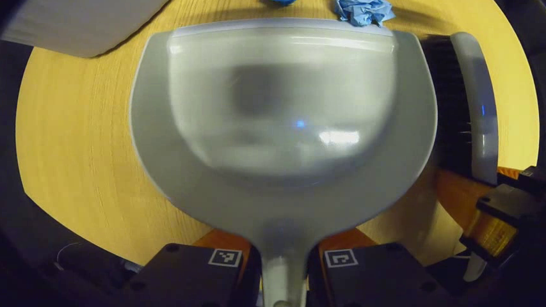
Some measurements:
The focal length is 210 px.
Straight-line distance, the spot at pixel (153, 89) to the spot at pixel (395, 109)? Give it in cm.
18.2 cm
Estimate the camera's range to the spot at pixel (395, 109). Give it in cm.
13.0 cm
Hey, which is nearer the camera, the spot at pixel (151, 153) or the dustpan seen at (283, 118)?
the spot at pixel (151, 153)
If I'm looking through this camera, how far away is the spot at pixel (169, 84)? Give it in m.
0.137 m
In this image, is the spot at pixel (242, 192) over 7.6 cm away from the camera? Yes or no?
yes
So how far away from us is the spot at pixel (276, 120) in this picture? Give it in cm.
14.2 cm
